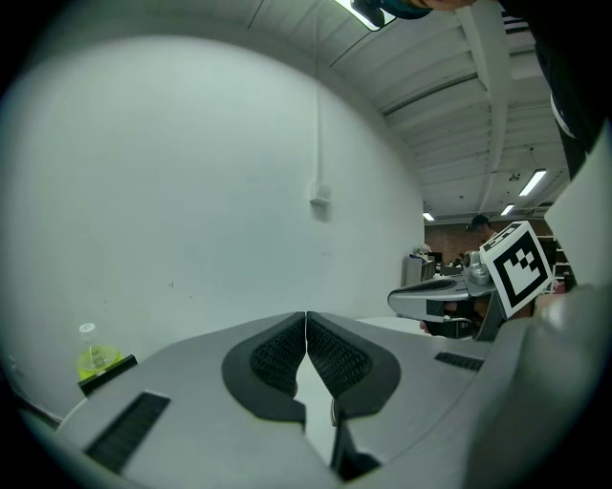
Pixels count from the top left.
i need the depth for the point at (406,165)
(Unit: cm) about 148 cm
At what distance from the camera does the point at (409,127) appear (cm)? about 133 cm
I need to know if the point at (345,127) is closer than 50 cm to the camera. no
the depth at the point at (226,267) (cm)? about 43 cm
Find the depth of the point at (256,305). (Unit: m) about 0.48 m
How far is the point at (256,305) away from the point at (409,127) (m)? about 2.47 m
